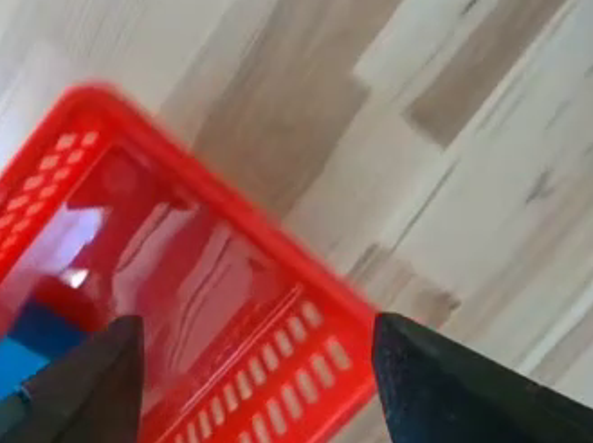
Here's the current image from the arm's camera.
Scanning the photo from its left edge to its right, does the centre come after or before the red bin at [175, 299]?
after
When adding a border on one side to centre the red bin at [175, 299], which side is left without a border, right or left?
right
